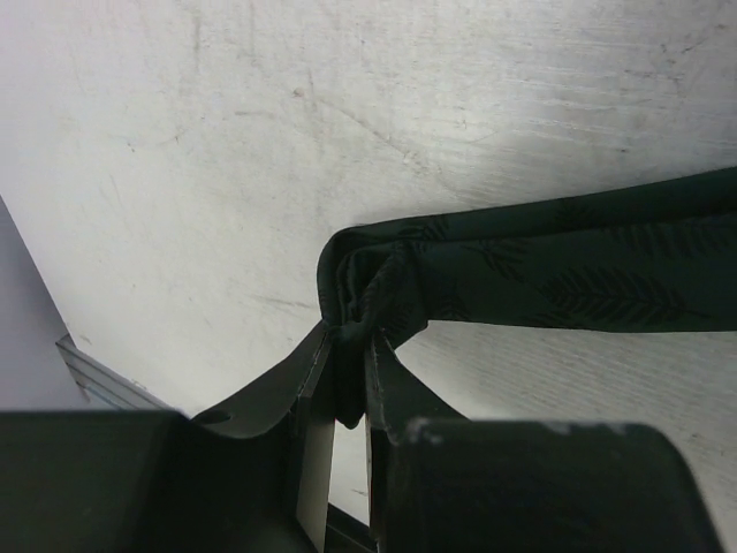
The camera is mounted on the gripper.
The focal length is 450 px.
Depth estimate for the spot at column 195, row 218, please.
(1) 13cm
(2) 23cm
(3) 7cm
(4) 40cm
2
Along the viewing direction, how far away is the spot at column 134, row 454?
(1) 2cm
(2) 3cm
2
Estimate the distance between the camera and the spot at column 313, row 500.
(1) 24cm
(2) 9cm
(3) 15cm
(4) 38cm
2
